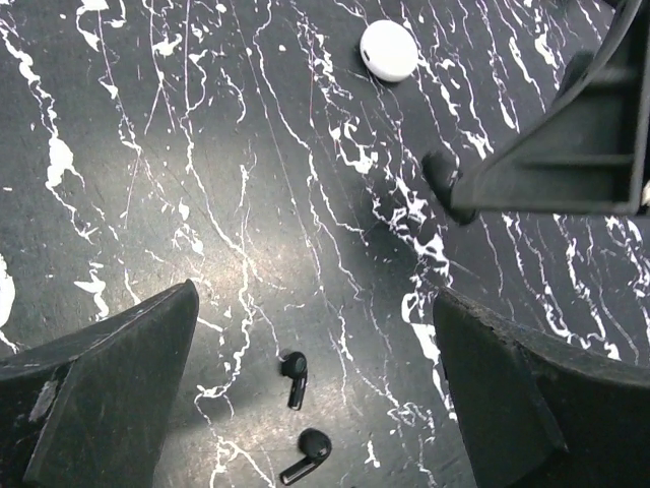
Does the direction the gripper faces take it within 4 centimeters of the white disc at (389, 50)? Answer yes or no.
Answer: No
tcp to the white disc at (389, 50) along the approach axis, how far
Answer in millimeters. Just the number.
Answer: 239
